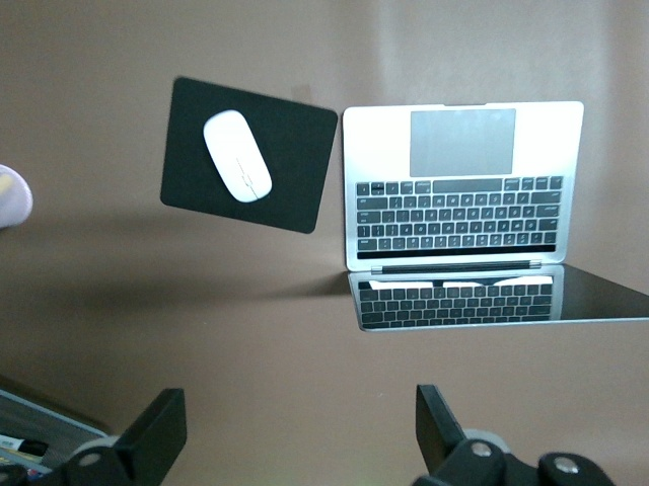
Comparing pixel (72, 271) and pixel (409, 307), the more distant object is pixel (72, 271).
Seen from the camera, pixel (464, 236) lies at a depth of 0.527m.
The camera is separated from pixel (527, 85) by 0.488m.
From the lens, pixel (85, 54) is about 0.469m away.
